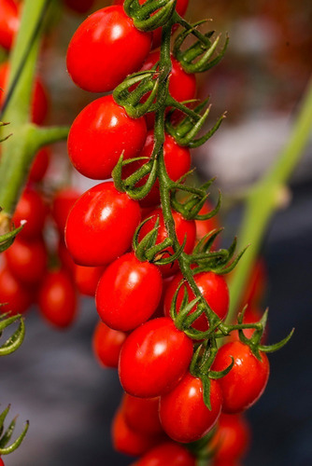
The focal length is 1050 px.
Query: How far does the camera sit from the red tomato at (107, 47)? A rough figure will do.
Result: The red tomato at (107, 47) sits 16 in from the camera.
Query: Estimate the camera's range to the ripe red tomato at (101, 226). A rough figure will do.
Result: The range from the camera to the ripe red tomato at (101, 226) is 16 in.
Query: Could you estimate how far the oval tomato at (104, 138) is from the camera? A rough figure will do.
Result: The distance from the camera to the oval tomato at (104, 138) comes out to 16 in.
Query: For the log: distance between the ripe red tomato at (101, 226) and pixel (240, 373)? A rough figure will do.
Result: The actual distance between the ripe red tomato at (101, 226) and pixel (240, 373) is close to 3 in.
Query: Pixel (240, 373) is how far from the camera? A rough figure will do.
Result: The camera sees pixel (240, 373) at a depth of 16 in.
Query: What's the as-the-crow-flies distance from pixel (101, 39) to pixel (78, 161)? A rough figure will do.
Result: The distance separating pixel (101, 39) and pixel (78, 161) is roughly 2 in.
Query: Checking: how far is pixel (128, 326) from the oval tomato at (104, 138)? A rough figure will do.
Result: The real-world distance between pixel (128, 326) and the oval tomato at (104, 138) is approximately 3 in.
